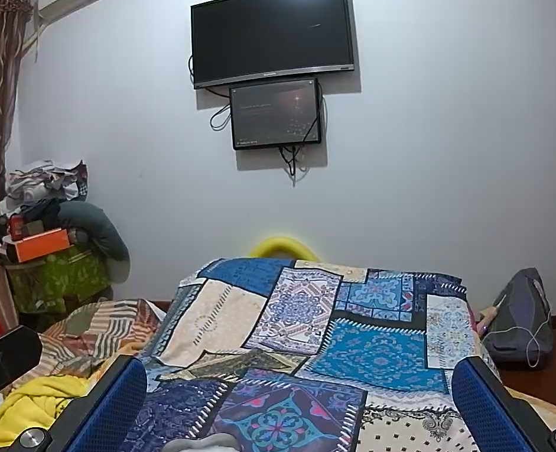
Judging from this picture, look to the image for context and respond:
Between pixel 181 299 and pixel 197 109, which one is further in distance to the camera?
pixel 197 109

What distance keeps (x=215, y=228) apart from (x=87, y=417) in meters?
1.730

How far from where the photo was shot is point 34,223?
4.935 feet

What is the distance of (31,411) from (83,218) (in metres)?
1.314

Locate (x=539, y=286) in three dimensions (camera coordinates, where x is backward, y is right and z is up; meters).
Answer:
(-1.352, 1.205, -0.252)

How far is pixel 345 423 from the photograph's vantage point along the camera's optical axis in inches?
16.75

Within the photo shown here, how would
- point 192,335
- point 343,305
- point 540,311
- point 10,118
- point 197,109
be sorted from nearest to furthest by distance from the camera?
point 192,335
point 343,305
point 540,311
point 197,109
point 10,118

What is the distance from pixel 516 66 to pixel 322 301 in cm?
143.6

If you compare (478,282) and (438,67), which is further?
(478,282)

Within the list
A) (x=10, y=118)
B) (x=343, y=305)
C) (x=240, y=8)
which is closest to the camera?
(x=343, y=305)

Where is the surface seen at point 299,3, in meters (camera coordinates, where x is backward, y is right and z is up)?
(-1.420, 0.082, 1.002)

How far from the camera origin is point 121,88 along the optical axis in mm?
1749

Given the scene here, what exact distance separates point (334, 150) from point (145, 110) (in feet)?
3.240

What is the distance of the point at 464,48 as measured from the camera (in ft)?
4.472

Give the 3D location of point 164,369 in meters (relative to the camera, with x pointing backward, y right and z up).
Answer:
(-0.648, -0.224, -0.275)

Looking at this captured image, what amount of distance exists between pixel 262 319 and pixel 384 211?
949 mm

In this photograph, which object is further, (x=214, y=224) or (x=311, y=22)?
(x=214, y=224)

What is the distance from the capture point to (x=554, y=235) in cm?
142.4

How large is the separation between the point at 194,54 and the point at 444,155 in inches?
48.51

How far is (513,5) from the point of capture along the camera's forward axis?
124.8cm

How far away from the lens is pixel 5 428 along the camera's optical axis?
0.463 m

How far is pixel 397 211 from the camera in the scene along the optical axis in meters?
1.587

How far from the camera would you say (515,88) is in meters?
1.343
